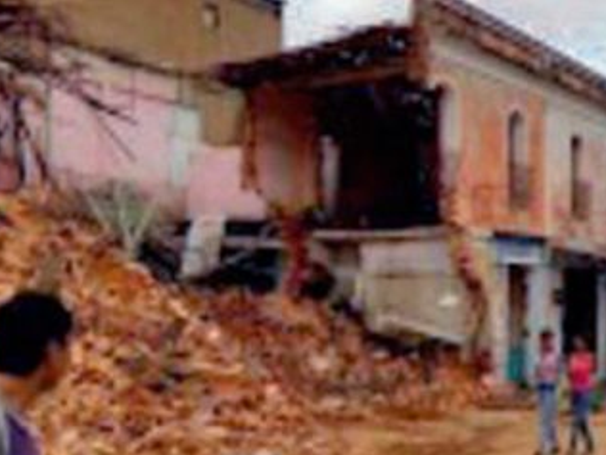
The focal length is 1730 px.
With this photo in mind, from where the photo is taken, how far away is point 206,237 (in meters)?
30.4

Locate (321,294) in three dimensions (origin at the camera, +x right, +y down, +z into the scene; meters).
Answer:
(0.32, 1.18, 30.52)

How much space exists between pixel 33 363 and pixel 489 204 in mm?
26950

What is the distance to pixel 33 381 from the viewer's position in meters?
4.50

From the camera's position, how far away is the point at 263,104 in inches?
1289

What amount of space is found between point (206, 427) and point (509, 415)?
8111 millimetres

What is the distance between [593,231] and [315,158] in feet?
24.8

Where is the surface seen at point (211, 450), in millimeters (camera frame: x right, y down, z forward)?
(-1005, 2453, 19165)

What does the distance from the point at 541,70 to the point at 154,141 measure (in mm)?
7801

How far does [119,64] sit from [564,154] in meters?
9.35

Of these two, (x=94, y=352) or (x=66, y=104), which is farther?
(x=66, y=104)

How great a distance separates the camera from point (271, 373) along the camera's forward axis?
23.8m

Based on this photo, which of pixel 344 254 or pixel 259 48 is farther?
pixel 259 48

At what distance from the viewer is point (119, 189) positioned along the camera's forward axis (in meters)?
31.8

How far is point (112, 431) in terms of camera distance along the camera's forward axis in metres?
19.1

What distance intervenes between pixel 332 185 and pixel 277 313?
692 centimetres

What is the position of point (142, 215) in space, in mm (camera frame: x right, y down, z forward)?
(-2761, -199, 29872)

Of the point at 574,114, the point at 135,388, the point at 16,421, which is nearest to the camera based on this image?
the point at 16,421

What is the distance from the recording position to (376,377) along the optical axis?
27.8 m

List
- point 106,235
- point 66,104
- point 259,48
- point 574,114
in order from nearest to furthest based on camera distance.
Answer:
point 106,235
point 66,104
point 574,114
point 259,48

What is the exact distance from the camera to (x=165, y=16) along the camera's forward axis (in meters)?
38.0

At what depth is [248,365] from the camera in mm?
22730

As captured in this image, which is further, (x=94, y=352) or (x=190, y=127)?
(x=190, y=127)
